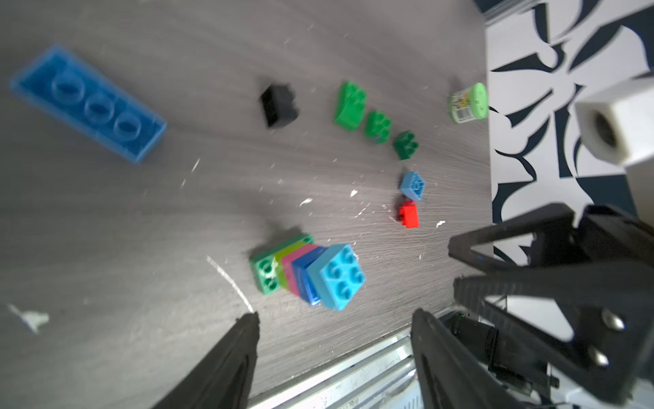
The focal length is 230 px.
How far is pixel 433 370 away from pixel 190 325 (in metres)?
0.20

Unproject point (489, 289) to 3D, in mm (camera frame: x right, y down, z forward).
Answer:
(91, 50, 132)

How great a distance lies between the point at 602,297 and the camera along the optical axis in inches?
4.10

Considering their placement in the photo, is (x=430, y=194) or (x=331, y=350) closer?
(x=331, y=350)

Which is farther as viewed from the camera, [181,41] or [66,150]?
[181,41]

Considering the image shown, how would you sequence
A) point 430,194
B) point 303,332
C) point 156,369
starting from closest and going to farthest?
1. point 156,369
2. point 303,332
3. point 430,194

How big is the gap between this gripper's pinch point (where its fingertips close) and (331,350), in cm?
21.7

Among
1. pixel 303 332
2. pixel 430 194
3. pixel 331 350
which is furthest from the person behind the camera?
pixel 430 194

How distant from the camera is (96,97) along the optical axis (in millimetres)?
144

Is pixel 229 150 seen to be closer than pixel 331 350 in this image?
Yes

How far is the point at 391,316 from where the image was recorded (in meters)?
0.34

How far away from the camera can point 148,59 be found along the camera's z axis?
0.18m

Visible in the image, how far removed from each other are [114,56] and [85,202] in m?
0.10

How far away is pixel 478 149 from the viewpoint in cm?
58.1

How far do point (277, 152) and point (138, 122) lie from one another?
0.11 metres

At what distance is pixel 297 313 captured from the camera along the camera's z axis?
9.83 inches

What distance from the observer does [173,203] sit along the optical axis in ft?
0.60

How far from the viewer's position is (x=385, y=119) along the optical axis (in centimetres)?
32.4

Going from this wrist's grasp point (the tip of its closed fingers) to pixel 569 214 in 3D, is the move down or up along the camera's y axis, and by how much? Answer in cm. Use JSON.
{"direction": "up", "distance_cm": 4.0}

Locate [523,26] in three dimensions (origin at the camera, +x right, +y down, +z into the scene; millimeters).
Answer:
(543, -455, 650)

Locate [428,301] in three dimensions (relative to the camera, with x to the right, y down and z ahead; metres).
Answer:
(0.171, 0.174, 0.409)

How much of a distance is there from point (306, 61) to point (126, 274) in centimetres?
25.7

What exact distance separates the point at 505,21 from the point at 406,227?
0.75 meters

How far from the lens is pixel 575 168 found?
0.56 m

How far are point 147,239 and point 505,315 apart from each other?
0.810 ft

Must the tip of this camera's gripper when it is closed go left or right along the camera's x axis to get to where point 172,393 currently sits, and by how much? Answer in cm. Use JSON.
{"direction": "left", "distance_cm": 4.3}

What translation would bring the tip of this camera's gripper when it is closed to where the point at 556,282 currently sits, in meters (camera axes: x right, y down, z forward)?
(0.112, -0.010, 0.019)
